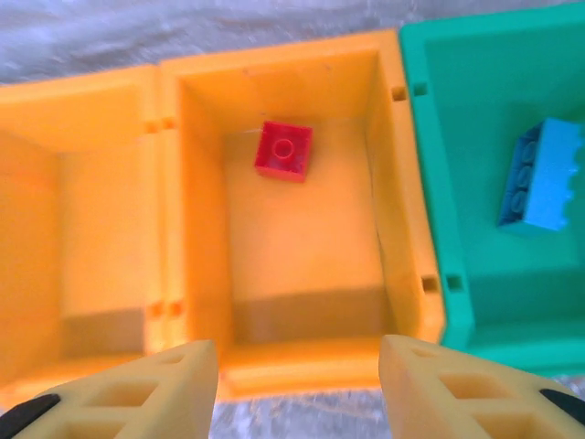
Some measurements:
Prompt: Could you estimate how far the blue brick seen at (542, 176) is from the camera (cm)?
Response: Roughly 19.8 cm from the viewpoint.

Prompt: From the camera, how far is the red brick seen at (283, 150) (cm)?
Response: The depth is 22.8 cm.

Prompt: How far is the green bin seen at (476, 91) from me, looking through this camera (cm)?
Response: Estimated at 21.9 cm.

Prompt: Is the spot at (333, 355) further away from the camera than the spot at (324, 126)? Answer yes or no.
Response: No

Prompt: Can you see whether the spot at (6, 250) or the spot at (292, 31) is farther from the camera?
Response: The spot at (292, 31) is the more distant one.

